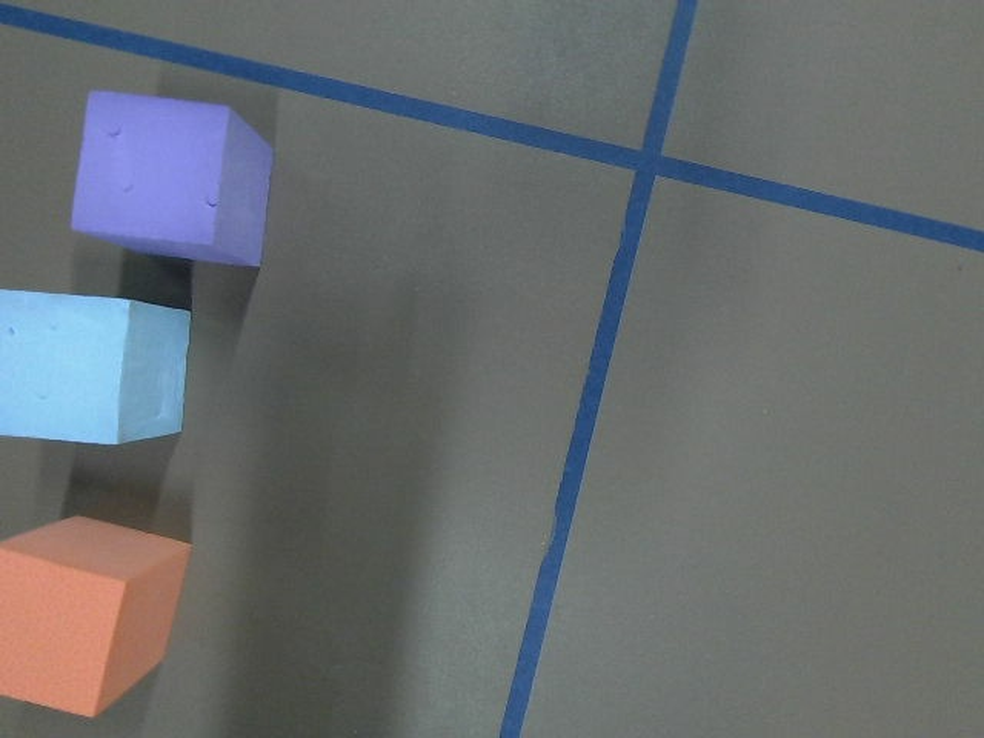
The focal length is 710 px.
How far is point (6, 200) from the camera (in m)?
0.357
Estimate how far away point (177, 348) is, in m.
0.345
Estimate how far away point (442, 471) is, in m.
0.356
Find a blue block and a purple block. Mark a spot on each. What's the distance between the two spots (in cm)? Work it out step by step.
Blue block: at (89, 365), depth ≈ 29.3 cm
Purple block: at (172, 183), depth ≈ 29.7 cm
Offset in the image plane ≈ 8.3 cm
Depth offset = 29.7 − 29.3 = 0.4 cm
Straight-line distance = √(offset in the image plane² + depth offset²) = √(8.3² + 0.4²) = 8.3 cm
